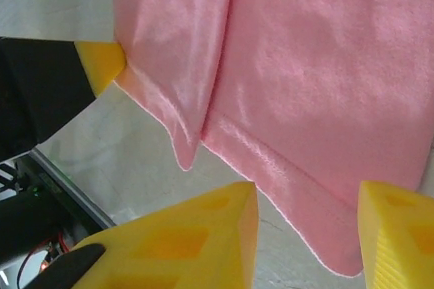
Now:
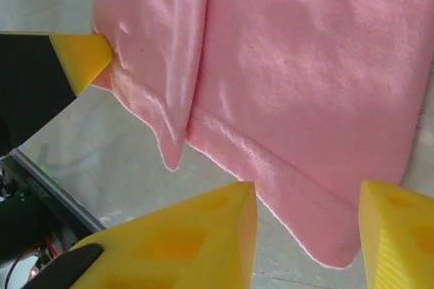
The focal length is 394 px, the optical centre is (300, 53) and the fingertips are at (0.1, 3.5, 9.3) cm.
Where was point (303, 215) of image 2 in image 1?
[317, 223]
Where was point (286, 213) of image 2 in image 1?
[300, 220]
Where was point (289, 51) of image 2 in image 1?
[309, 63]
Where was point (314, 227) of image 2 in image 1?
[328, 236]
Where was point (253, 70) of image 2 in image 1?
[272, 79]
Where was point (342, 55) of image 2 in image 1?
[362, 71]
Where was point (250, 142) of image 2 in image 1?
[265, 148]
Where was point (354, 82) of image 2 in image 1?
[372, 98]
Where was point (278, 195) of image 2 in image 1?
[292, 202]
